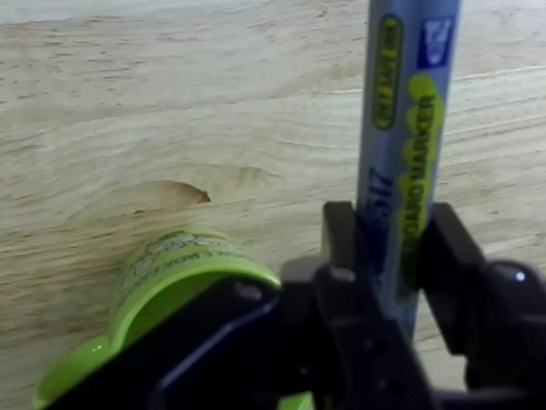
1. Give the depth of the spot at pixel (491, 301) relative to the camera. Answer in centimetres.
12.2 cm.
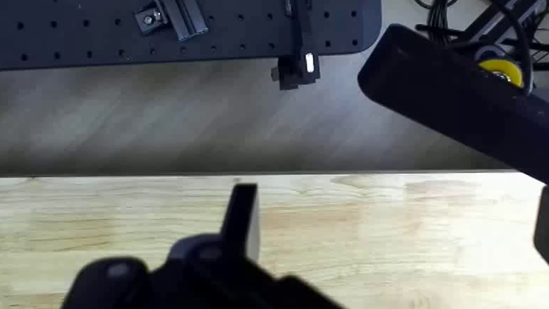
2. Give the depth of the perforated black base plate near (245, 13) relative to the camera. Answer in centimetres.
54.0 cm.
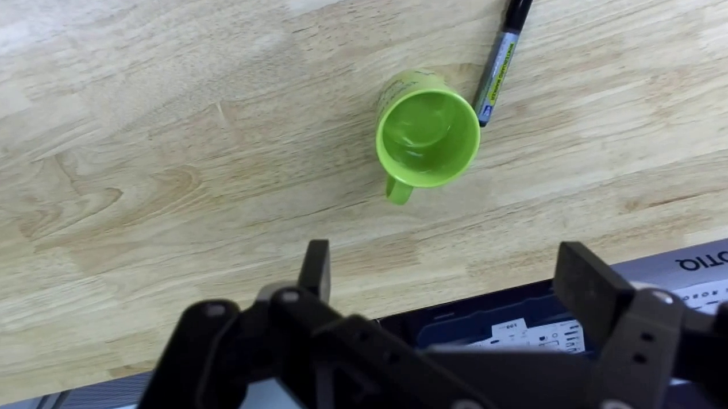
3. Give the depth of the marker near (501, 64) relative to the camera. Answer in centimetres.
39.2 cm.
